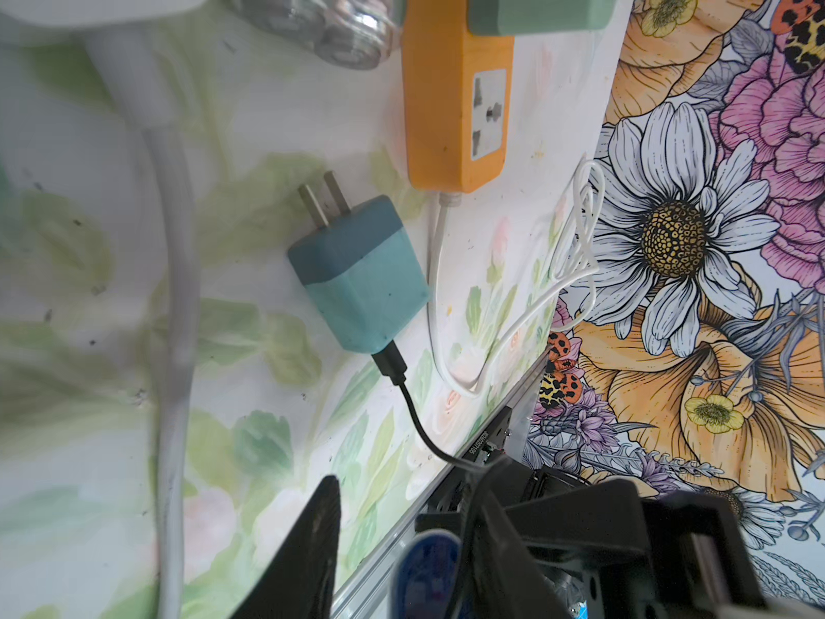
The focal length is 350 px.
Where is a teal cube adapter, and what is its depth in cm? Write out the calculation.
Pixel: (360, 273)
Edge pixels: (305, 287), (406, 234)
Apparent size = sqrt((406 - 305)^2 + (287 - 234)^2) = 114 px
Physical size ≈ 4.6 cm
Distance from the camera = focal length * physical size / apparent size = 350 * 4.6 / 114 = 14.1 cm
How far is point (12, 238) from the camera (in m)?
0.074
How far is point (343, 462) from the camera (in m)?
0.197
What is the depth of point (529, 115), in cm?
27.4
